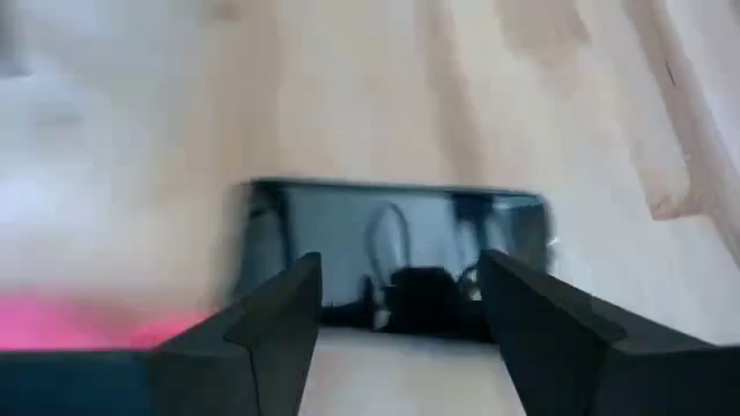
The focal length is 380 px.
* **the phone at 393,260 vs the point at 602,17 farther:** The point at 602,17.
* **Euclidean distance the point at 480,242 to the phone at 393,260:** 42 mm.
* **front-most of the point at 636,133, the point at 630,336:** The point at 630,336.
* **range the point at 636,133 to the point at 602,17:** 73 mm.
